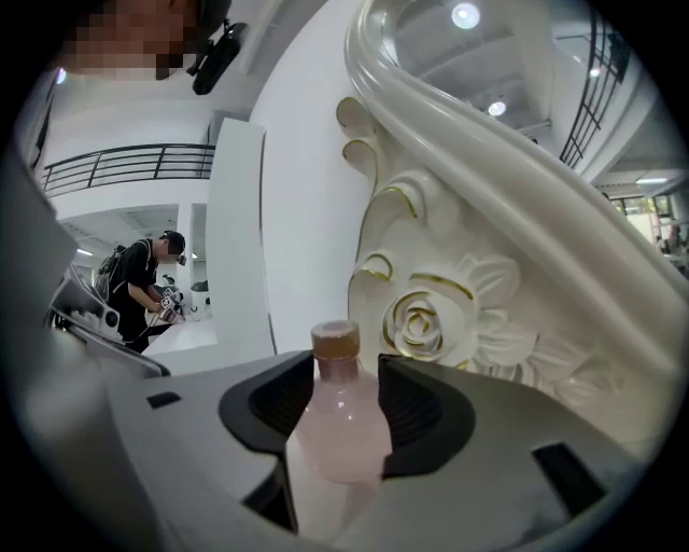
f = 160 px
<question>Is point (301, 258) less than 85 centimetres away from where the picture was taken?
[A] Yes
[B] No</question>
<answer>[A]</answer>
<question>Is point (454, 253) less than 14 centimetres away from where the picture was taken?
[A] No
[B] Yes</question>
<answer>[B]</answer>
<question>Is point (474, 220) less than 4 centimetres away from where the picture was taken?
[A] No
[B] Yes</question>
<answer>[A]</answer>
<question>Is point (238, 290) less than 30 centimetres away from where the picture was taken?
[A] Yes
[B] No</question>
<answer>[B]</answer>
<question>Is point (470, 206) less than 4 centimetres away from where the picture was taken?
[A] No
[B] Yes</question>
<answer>[A]</answer>
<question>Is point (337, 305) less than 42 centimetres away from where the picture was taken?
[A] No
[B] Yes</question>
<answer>[B]</answer>
